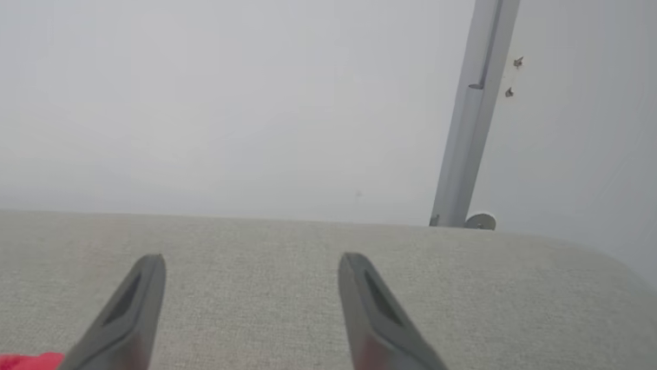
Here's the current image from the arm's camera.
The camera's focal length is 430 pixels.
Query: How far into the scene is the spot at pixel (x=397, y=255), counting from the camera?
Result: 39 cm
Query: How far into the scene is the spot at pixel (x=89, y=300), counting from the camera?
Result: 30 cm
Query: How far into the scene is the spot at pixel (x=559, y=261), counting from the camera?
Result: 42 cm
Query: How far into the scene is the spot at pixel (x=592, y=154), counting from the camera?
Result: 65 cm
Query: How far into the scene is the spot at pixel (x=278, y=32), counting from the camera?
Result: 53 cm
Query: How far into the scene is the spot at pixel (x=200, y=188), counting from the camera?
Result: 61 cm
